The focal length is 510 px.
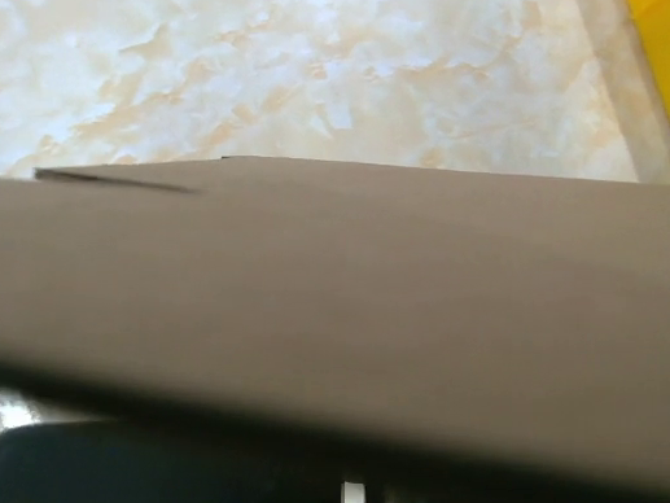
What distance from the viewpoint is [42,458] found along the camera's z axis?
33 mm

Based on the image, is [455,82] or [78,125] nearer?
[78,125]

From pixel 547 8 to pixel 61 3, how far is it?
0.874 feet

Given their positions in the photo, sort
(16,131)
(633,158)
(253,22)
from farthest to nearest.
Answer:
(633,158) > (253,22) > (16,131)

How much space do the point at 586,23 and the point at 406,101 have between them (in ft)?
0.423

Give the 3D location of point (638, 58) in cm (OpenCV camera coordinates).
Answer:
(18.7, -11.9, 30.7)

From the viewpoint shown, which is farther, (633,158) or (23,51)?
(633,158)

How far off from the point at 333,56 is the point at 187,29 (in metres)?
0.076

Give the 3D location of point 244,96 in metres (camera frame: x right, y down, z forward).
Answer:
(-0.047, -0.080, 0.266)

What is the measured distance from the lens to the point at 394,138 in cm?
27.6

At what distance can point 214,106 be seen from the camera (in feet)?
0.861

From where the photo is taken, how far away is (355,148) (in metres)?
0.272

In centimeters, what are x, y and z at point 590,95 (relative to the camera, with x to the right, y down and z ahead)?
(15.2, -9.3, 29.9)

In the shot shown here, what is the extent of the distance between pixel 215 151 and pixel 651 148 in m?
0.256

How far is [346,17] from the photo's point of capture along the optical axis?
0.919ft

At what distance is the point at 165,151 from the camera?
0.840ft

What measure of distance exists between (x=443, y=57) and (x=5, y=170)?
23.2 centimetres

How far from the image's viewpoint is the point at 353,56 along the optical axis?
278mm

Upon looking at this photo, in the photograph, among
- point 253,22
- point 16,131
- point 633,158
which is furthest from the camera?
point 633,158

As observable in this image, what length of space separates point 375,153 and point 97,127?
5.47 inches

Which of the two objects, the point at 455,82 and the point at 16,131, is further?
the point at 455,82

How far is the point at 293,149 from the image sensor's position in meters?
0.266

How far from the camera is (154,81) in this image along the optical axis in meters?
0.259
